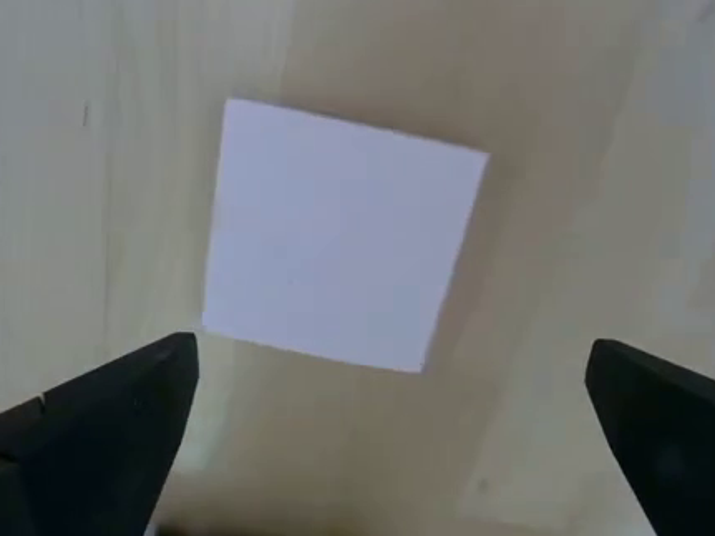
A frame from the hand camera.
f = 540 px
depth of the pale square block at (344, 238)
I need it in cm.
Answer: 17.1 cm
depth of the bench at (672, 165)
I need it in cm.
Answer: 16.0 cm
depth of the spot at (325, 161)
I need it in cm.
Answer: 16.1 cm
depth of the spot at (125, 34)
I need it in cm.
Answer: 14.8 cm
depth of the spot at (30, 457)
I need it in cm.
Answer: 6.0 cm
depth of the spot at (393, 316)
I need it in cm.
Answer: 18.1 cm
What's farther from the viewpoint: the spot at (312, 35) or the spot at (657, 470)?
Answer: the spot at (312, 35)
What is the distance between the camera and the spot at (83, 128), in cm?
Answer: 15.9 cm
